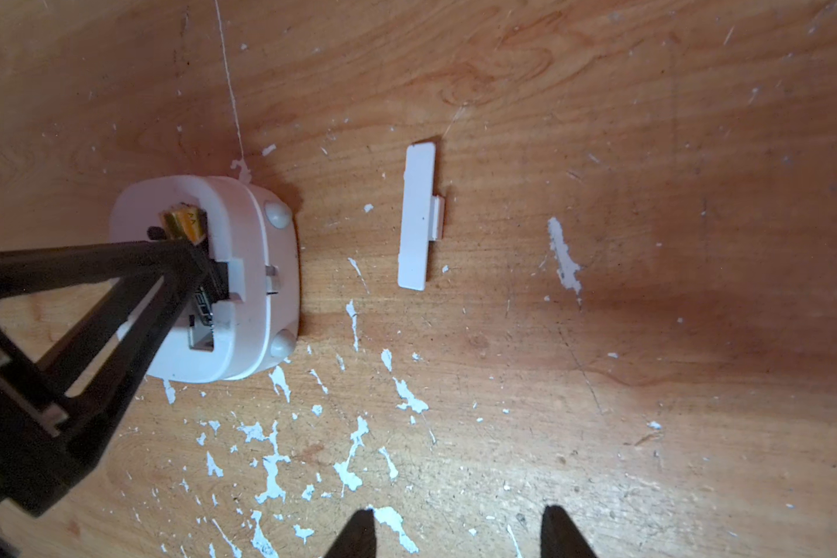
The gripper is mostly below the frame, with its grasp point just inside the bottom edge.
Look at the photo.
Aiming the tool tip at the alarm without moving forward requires 9.6 centimeters left and 0.9 centimeters up.
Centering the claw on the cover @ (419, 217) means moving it 2.0 centimeters left and 4.4 centimeters up.
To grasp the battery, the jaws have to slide left.
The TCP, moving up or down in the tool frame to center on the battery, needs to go 4.2 centimeters up.
